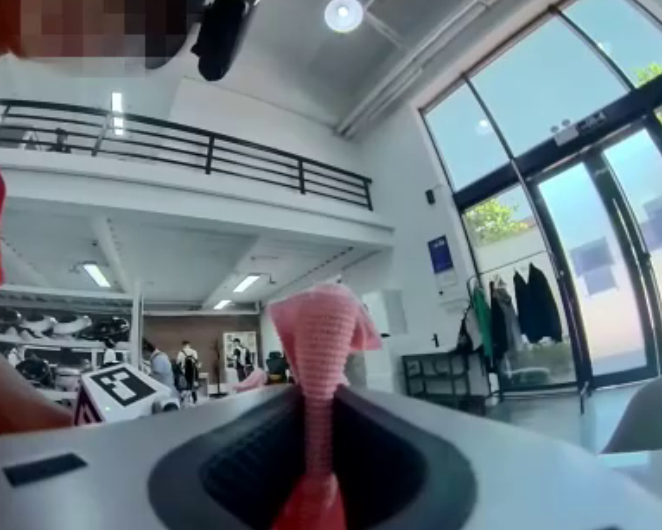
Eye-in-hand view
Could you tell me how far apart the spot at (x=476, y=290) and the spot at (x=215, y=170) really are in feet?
About 10.9 ft

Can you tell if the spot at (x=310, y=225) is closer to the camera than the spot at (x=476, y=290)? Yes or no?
No

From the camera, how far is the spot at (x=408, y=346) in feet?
About 11.5 ft

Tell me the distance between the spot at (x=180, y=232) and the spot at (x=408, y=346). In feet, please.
About 11.1 ft

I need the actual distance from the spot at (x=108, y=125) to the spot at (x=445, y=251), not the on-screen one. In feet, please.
About 14.3 ft

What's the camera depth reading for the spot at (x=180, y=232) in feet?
About 9.8 ft

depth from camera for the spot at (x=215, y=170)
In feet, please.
About 9.3 ft

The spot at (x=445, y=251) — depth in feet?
About 10.5 ft

